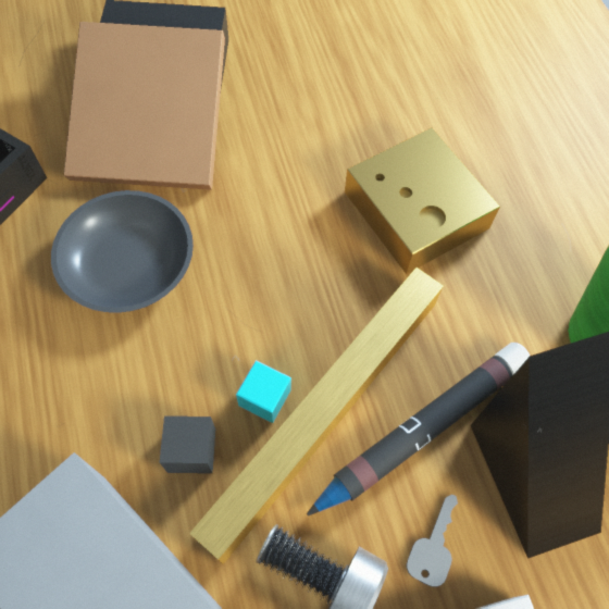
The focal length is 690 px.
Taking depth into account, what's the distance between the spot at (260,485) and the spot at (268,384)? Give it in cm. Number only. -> 5.2
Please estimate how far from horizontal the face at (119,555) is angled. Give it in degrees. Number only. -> 0
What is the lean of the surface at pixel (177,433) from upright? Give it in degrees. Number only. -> 90
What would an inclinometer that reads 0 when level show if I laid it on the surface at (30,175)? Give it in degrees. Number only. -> 90
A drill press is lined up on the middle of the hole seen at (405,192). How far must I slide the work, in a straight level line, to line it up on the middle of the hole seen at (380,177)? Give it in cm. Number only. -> 1.8
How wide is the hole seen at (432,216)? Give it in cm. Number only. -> 1.5
